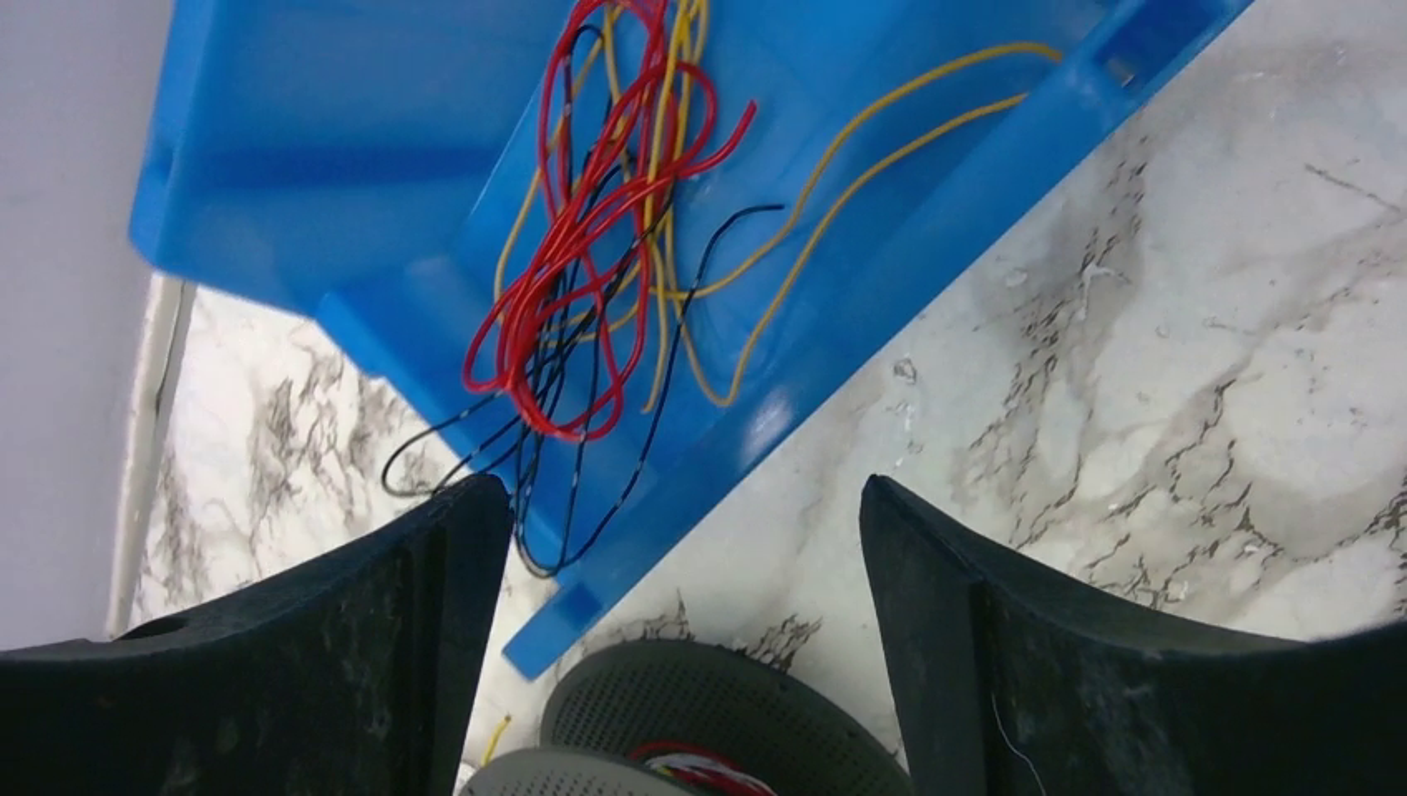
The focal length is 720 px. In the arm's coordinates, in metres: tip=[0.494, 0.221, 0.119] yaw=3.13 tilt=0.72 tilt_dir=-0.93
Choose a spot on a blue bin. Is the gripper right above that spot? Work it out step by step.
Blue bin: at (329, 198)
Where the gripper would land: (682, 493)
Error right in the image ≈ -0.131 m
Error up in the image ≈ 0.056 m
Image right, in the arm's axes = (cos(yaw), sin(yaw)) = (cos(3.13), sin(3.13)) = (-1.000, 0.012)
Image up, in the arm's axes = (-sin(yaw), cos(yaw)) = (-0.012, -1.000)
Move = error right · image right + error up · image up = -0.131 · (-1.000, 0.012) + 0.056 · (-0.012, -1.000) = (0.130, -0.058) m
Target = tip + move = (0.494, 0.221) + (0.130, -0.058) = (0.624, 0.163) m
Distance to move = √(0.130² + (-0.058)²) = 0.142 m
Lined up (within 0.02 m)? 0.142 ≥ 0.02, so no
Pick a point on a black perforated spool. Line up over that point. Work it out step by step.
Black perforated spool: at (681, 692)
Where the gripper would land: (682, 493)
Error right in the image ≈ -0.054 m
Error up in the image ≈ -0.138 m
Image right, in the arm's axes = (cos(yaw), sin(yaw)) = (cos(3.13), sin(3.13)) = (-1.000, 0.012)
Image up, in the arm's axes = (-sin(yaw), cos(yaw)) = (-0.012, -1.000)
Move = error right · image right + error up · image up = -0.054 · (-1.000, 0.012) + (-0.138) · (-0.012, -1.000) = (0.056, 0.137) m
Target = tip + move = (0.494, 0.221) + (0.056, 0.137) = (0.550, 0.358) m
Distance to move = √(0.056² + 0.137²) = 0.148 m
Lined up already (within 0.02 m)? 0.148 ≥ 0.02, so no
